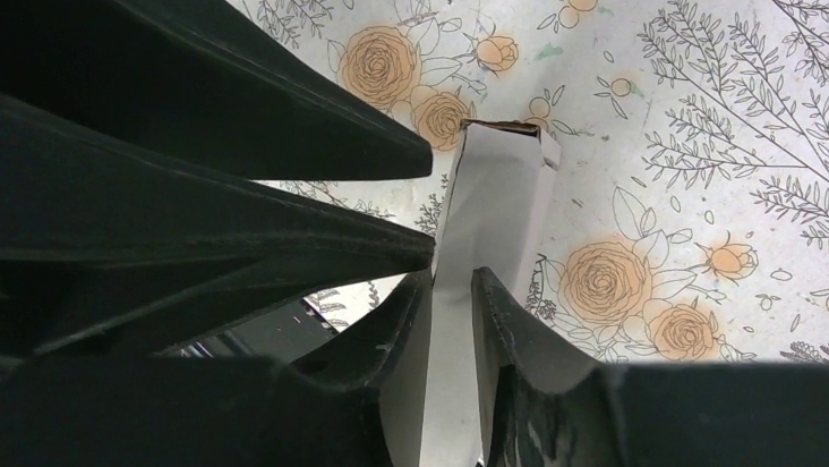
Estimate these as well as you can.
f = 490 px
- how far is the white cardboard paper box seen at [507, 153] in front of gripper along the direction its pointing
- 2.5 cm.
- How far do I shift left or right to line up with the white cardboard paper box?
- 1.6 cm to the right.
